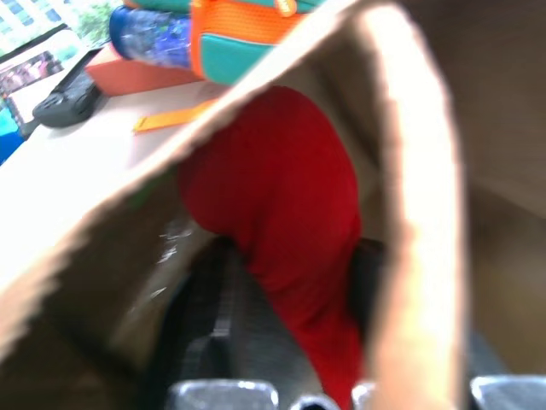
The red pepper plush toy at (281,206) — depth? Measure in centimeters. Roughly 7.1 cm.
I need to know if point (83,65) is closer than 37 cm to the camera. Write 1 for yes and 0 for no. 0
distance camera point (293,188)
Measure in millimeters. About 70 mm from the camera.
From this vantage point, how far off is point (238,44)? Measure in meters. Roughly 0.256 m.
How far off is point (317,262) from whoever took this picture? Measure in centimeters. Its depth is about 7.5 cm.
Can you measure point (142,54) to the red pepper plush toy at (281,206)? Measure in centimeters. About 28.9 cm, straight-line.
